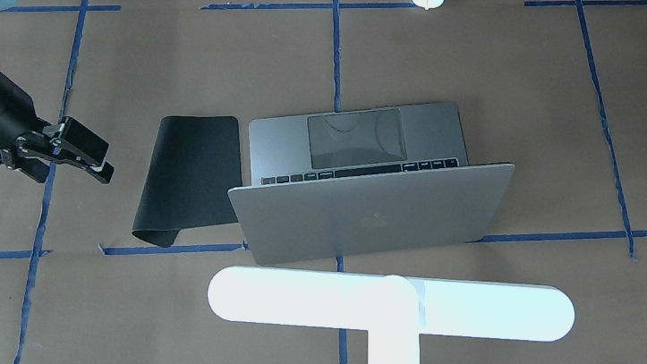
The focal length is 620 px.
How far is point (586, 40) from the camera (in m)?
0.993
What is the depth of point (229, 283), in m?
0.463
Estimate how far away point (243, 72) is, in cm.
94.0
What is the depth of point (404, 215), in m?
0.728
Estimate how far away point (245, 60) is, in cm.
95.5
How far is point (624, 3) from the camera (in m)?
1.026
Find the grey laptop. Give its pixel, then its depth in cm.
(326, 186), 64.8 cm
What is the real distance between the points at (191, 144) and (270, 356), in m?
0.319
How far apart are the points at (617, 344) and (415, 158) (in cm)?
36.3
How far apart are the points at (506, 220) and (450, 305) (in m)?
0.410
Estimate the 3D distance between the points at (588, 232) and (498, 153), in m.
0.167
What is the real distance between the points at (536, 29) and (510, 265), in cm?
40.1
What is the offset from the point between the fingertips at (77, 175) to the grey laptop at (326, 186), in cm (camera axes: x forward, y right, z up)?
-7.5, 29.8, -1.1
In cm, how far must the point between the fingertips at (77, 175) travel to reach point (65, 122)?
12.1
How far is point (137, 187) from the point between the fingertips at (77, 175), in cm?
13.3
